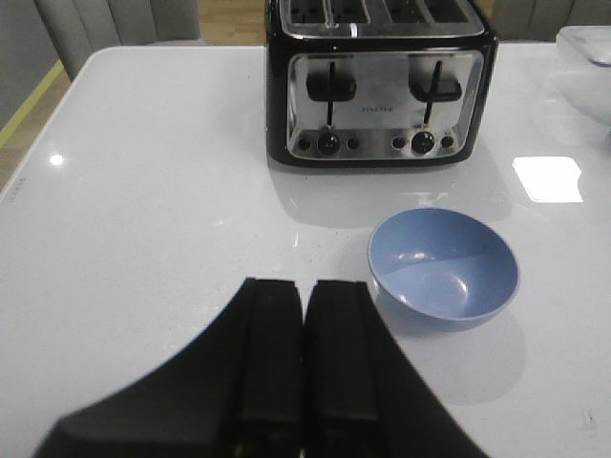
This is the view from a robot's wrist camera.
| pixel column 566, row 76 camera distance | 28.9 inches |
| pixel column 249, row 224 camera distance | 20.9 inches |
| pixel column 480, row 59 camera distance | 19.8 inches |
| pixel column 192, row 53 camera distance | 33.0 inches |
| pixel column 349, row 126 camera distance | 22.0 inches |
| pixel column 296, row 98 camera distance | 20.9 inches |
